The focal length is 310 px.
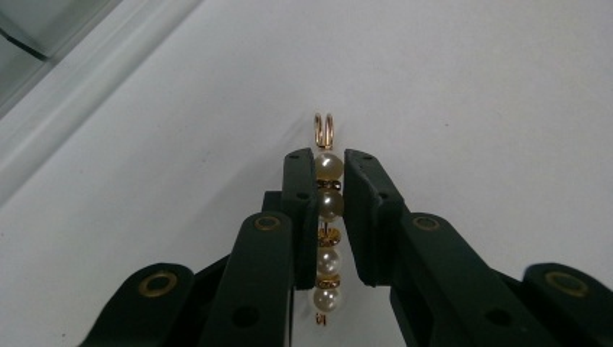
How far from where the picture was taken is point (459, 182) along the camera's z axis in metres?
0.133

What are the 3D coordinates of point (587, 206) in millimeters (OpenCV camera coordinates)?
(124, 14, 137)

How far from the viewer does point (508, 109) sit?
5.41 inches

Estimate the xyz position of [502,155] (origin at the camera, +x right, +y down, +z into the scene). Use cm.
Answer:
(8.5, -0.8, 13.6)

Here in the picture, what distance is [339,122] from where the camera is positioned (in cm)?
13.1

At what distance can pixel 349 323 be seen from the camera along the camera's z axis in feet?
0.410

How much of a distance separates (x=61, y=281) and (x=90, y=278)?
0.011m

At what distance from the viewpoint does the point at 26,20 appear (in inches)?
4.60

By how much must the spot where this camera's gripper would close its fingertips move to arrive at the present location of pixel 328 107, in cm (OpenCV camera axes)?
(-0.1, -2.9, 1.9)

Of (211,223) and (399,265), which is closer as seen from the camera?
(399,265)

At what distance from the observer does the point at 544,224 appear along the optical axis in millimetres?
135

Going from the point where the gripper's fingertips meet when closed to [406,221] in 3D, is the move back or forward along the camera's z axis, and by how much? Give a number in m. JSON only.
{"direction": "back", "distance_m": 0.035}

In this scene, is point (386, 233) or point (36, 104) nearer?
point (386, 233)

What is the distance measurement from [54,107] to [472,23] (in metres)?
0.179

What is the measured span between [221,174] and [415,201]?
0.080 meters

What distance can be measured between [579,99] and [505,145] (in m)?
0.042

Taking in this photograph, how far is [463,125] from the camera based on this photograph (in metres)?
0.135

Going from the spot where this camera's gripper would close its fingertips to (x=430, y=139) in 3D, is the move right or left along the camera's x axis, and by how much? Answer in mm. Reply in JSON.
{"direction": "right", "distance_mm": 43}

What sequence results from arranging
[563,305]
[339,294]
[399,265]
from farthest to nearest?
[339,294] → [399,265] → [563,305]

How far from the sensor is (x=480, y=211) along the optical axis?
0.133 metres

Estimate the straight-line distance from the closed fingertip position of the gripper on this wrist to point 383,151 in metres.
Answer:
0.032

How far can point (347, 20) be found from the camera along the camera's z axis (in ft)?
0.440

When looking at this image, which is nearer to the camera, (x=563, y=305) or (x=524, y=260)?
(x=563, y=305)

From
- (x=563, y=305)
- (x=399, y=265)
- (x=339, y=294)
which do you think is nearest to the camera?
(x=563, y=305)

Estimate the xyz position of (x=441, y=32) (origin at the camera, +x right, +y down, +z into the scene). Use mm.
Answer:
(59, -62, 137)

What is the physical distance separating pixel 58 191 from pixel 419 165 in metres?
0.145

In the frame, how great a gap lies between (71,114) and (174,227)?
6.0cm
